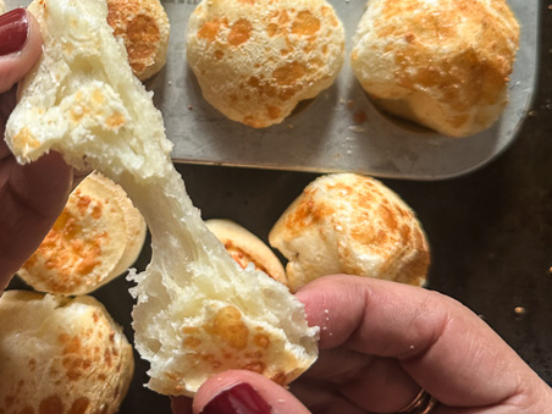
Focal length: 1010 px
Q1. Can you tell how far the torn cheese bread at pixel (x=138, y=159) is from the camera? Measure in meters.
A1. 0.173 m.

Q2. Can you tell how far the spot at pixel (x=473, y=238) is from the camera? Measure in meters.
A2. 0.277 m.

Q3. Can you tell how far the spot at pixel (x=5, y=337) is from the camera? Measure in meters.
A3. 0.234 m.

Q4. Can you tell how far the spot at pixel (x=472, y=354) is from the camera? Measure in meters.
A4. 0.206 m.

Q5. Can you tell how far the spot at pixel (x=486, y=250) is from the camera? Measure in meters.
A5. 0.277 m.

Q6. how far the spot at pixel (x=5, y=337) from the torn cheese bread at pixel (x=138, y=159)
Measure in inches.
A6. 3.3 in.

